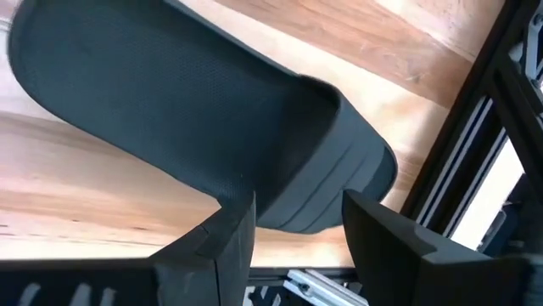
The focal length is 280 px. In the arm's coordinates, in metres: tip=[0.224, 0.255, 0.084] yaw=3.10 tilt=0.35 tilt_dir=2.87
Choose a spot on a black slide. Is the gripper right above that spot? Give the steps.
Black slide: at (246, 127)
Going straight down, the gripper lands at: (249, 130)
Gap right in the picture ≈ -0.002 m
Gap up in the picture ≈ 0.002 m
Picture right, in the arm's axes = (cos(yaw), sin(yaw)) = (cos(3.10), sin(3.10)) = (-0.999, 0.042)
Picture up, in the arm's axes = (-sin(yaw), cos(yaw)) = (-0.042, -0.999)
Move = gap right * picture right + gap up * picture up = -0.002 * (-0.999, 0.042) + 0.002 * (-0.042, -0.999) = (0.002, -0.002) m
Goal = tip + move = (0.224, 0.255) + (0.002, -0.002) = (0.226, 0.253) m
Distance to move = sqrt(0.002^2 + (-0.002)^2) = 0.003 m
Lined up (within 0.02 m)? 0.003 < 0.02, so yes
